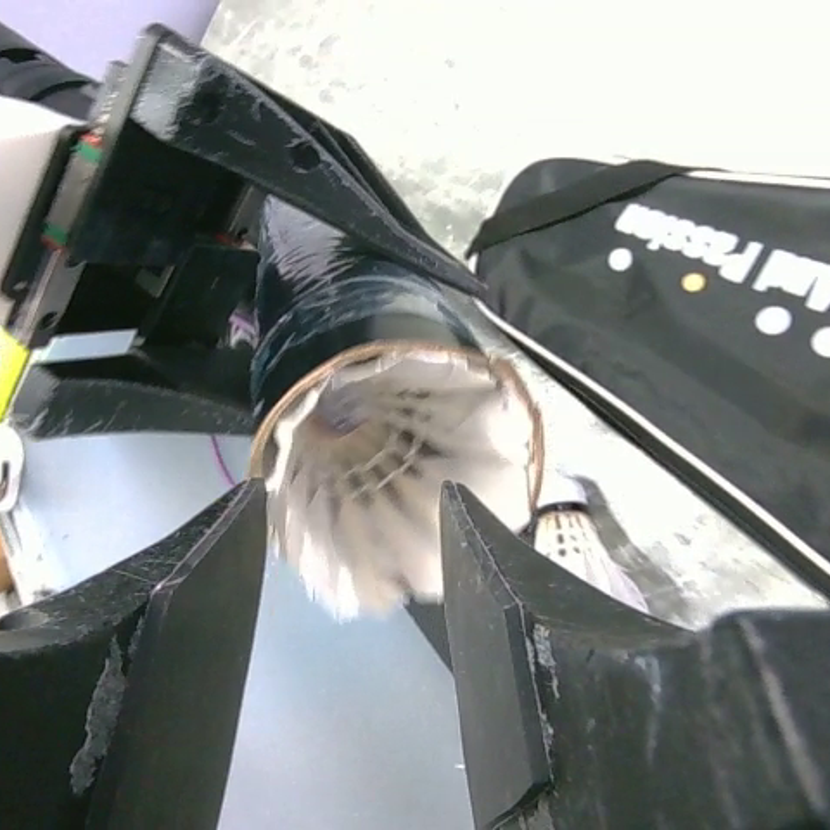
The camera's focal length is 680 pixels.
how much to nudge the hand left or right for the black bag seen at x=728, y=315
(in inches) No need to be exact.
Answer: 6 inches right.
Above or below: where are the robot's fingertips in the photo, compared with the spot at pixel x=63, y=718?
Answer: Above.
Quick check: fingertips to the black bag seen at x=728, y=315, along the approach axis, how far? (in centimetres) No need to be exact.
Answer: 15 centimetres.
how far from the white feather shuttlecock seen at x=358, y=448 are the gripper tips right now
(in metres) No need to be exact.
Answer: 0.03 metres.
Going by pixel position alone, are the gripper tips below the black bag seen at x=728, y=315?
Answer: Yes.
